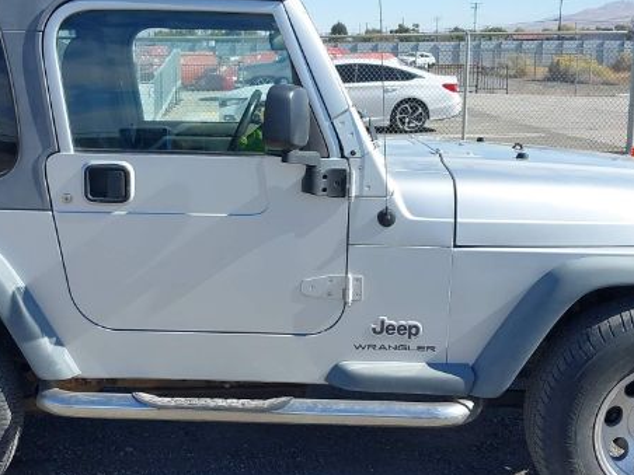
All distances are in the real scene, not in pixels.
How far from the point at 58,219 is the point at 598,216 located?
205 cm

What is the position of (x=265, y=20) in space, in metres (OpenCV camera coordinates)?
(-0.19, -0.82, 3.41)

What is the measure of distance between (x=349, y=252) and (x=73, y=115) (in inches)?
46.2

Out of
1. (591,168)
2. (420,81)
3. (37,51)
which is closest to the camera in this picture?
(37,51)

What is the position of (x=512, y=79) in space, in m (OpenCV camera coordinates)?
(8.64, -7.05, 40.90)

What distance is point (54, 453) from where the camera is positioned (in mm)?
4204

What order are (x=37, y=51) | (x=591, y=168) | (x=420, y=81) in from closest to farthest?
(x=37, y=51), (x=591, y=168), (x=420, y=81)

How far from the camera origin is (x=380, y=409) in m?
3.46

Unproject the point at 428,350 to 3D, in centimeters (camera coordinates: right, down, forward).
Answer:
(43, 44, 355)

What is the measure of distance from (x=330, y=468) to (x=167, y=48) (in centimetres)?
202

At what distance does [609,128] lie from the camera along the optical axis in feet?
64.9

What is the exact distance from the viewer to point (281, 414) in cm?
346

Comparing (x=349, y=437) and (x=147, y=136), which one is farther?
(x=349, y=437)

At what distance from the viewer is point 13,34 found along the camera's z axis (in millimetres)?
3332

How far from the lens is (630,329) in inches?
136

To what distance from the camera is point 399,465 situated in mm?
4231

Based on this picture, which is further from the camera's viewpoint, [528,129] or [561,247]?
[528,129]

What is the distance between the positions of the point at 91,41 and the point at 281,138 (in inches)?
33.7

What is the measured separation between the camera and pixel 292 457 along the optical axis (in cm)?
425

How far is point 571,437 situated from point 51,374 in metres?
1.99

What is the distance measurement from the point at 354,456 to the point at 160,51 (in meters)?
2.07

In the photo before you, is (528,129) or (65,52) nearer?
(65,52)

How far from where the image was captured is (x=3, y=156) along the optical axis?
133 inches
